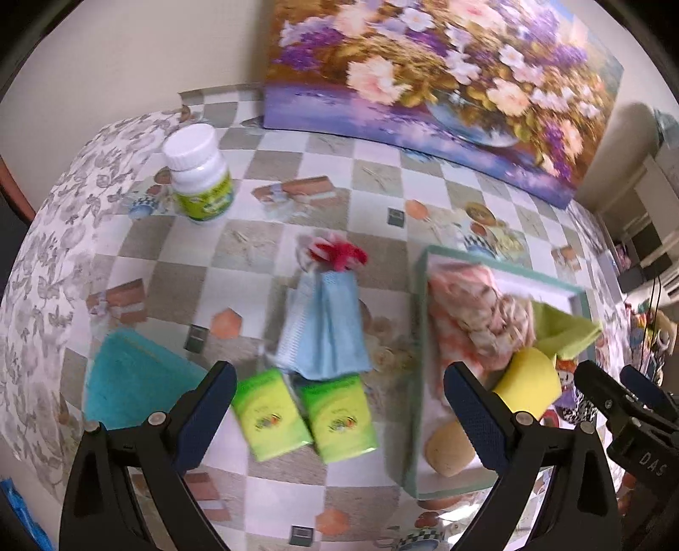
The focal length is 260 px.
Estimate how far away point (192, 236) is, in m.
0.245
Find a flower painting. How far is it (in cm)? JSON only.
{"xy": [510, 115], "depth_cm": 26.5}
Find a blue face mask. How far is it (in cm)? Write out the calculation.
Location: (321, 345)
Edge pixels: (282, 332), (360, 318)
Apparent span = √((360 - 282)² + (332 - 318)²) = 79 px
Real span ≈ 6.5 cm
Distance = focal length · real span / apparent span = 260 · 6.5 / 79 = 21.4 cm
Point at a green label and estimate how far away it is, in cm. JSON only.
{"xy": [206, 205], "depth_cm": 21.8}
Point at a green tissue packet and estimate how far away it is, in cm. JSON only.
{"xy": [274, 429], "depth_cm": 16.8}
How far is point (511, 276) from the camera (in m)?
0.262
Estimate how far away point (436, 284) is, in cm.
22.0
